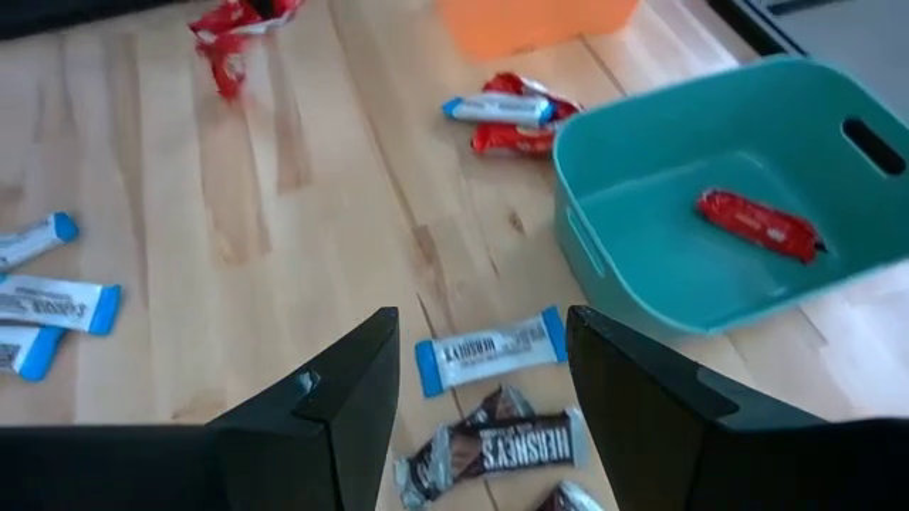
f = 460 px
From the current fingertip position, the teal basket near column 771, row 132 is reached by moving 22.0 cm to the right, 2.0 cm up and 24.5 cm forward.
